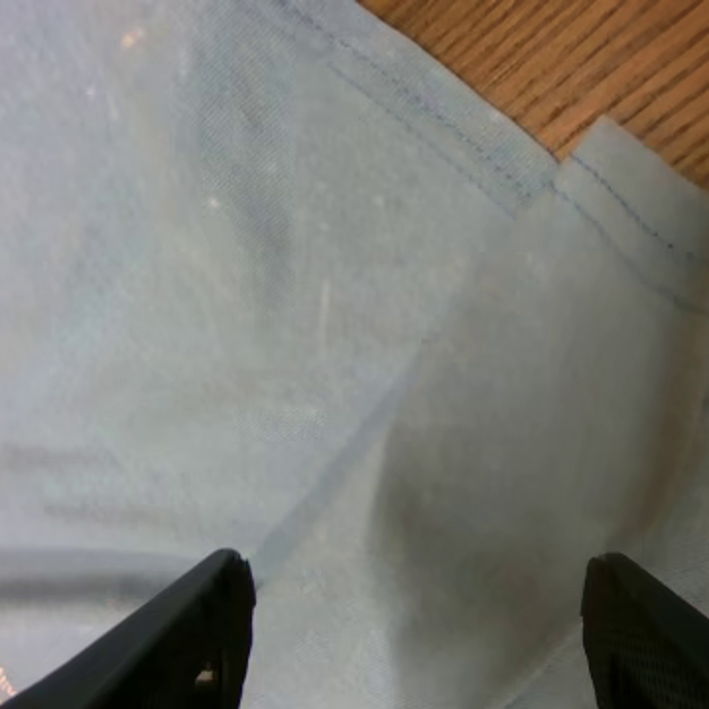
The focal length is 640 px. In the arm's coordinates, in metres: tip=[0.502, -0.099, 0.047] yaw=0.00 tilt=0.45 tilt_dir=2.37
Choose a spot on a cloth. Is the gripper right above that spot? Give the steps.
Cloth: pixel (221, 304)
Going straight down, the gripper lands at: (489, 483)
Error right in the image: about -0.071 m
Error up in the image: about 0.038 m
Image right, in the arm's axes = (cos(yaw), sin(yaw)) = (cos(0.00), sin(0.00)) = (1.000, 0.000)
Image up, in the arm's axes = (-sin(yaw), cos(yaw)) = (0.000, 1.000)
Move = error right * image right + error up * image up = -0.071 * (1.000, 0.000) + 0.038 * (0.000, 1.000) = (-0.071, 0.038) m
Target = tip + move = (0.502, -0.099) + (-0.071, 0.038) = (0.431, -0.061) m
Length of the move = sqrt((-0.071)^2 + 0.038^2) = 0.081 m
Lined up (within 0.02 m)? 0.081 >= 0.02, so no
